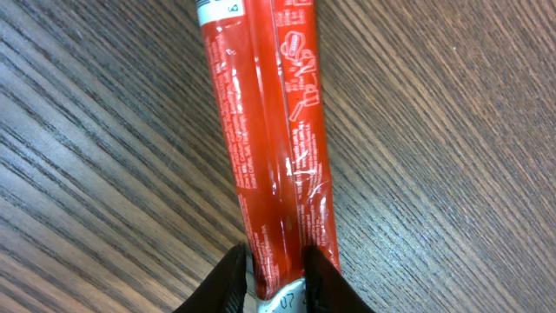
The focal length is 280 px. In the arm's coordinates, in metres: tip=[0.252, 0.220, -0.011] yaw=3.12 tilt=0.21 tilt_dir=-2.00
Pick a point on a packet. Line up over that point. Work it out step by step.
Packet: at (259, 31)
Spot straight below the gripper: (274, 259)
Offset right in the picture ≈ -0.005 m
Offset up in the picture ≈ 0.070 m
Picture right, in the arm's axes = (cos(yaw), sin(yaw)) = (cos(3.12), sin(3.12)) = (-1.000, 0.022)
Picture up, in the arm's axes = (-sin(yaw), cos(yaw)) = (-0.022, -1.000)
Move = offset right * picture right + offset up * picture up = -0.005 * (-1.000, 0.022) + 0.070 * (-0.022, -1.000) = (0.003, -0.070) m
Goal = tip + move = (0.252, 0.220) + (0.003, -0.070) = (0.255, 0.150) m
Length of the move = sqrt(0.003^2 + (-0.070)^2) = 0.070 m
Lined up to begin with (within 0.02 m)? 0.070 >= 0.02, so no
